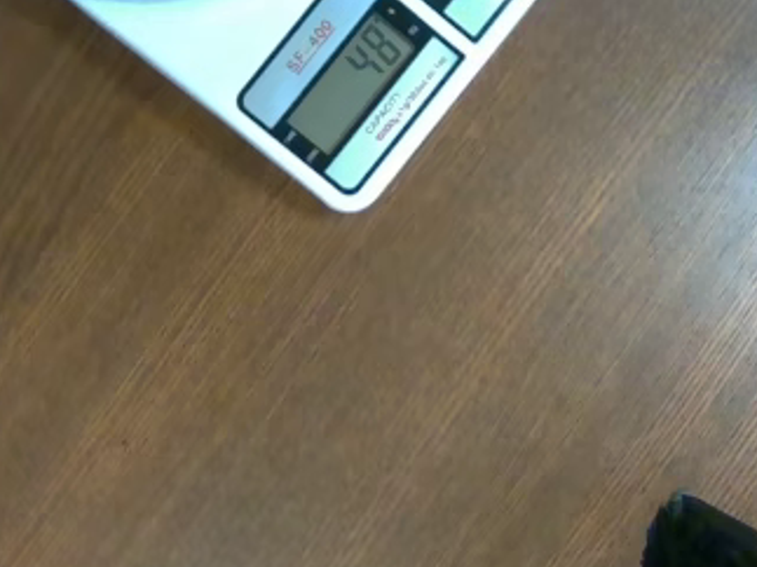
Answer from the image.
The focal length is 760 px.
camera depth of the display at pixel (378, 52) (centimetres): 28.0
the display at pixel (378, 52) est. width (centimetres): 2.1
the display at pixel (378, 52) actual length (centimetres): 5.1
